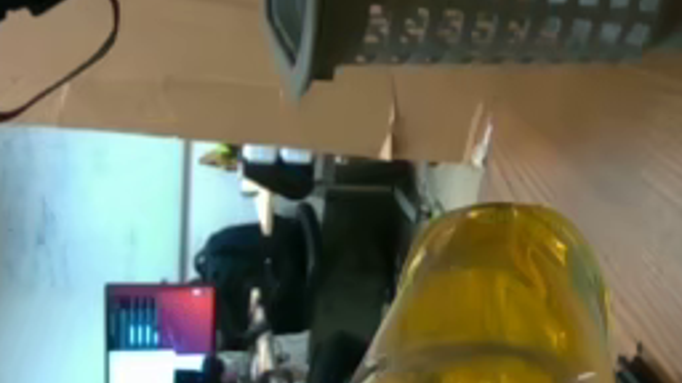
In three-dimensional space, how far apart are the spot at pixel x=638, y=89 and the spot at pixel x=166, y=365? I get 2.92 metres.
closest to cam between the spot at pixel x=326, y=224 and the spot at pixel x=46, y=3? I'd say the spot at pixel x=46, y=3.
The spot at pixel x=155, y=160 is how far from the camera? Roughly 4.39 metres.
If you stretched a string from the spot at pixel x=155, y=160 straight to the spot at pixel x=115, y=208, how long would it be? Roughly 0.30 metres in a straight line.
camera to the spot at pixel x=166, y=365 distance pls Maybe 3.35 metres.
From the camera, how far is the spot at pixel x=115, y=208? Looks like 4.40 metres.
